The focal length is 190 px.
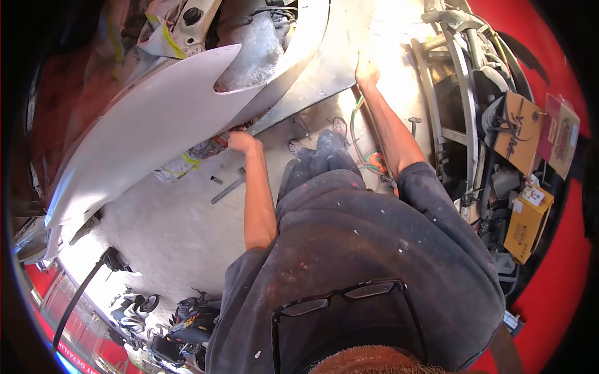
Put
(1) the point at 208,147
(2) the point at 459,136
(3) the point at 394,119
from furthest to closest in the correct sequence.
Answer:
(2) the point at 459,136 → (1) the point at 208,147 → (3) the point at 394,119

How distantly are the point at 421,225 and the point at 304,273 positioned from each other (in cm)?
18.2

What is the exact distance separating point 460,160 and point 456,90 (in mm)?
590

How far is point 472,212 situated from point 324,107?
135.3 centimetres

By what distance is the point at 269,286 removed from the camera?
244mm

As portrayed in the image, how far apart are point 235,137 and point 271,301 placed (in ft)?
1.443

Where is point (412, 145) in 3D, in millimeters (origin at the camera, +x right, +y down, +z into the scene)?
(225, -102, 346)

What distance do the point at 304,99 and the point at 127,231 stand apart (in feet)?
8.005

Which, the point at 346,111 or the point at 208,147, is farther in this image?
the point at 346,111

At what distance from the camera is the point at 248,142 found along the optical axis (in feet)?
1.640

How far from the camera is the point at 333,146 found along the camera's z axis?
0.733 metres

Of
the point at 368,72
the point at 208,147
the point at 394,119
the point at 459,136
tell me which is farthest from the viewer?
the point at 459,136

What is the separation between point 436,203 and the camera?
24.9cm

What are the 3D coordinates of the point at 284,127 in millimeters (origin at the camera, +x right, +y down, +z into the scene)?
(-138, -475, 1292)

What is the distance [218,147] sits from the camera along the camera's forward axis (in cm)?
67.3

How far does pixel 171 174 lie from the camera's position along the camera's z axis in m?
0.689

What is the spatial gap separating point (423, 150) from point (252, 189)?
5.225 feet

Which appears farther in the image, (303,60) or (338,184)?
(338,184)

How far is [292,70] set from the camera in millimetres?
410

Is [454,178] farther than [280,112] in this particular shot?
Yes

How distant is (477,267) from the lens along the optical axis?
142mm

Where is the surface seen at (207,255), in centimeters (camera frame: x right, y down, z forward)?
(-103.7, 64.9, 179.8)

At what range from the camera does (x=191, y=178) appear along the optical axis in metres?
1.483
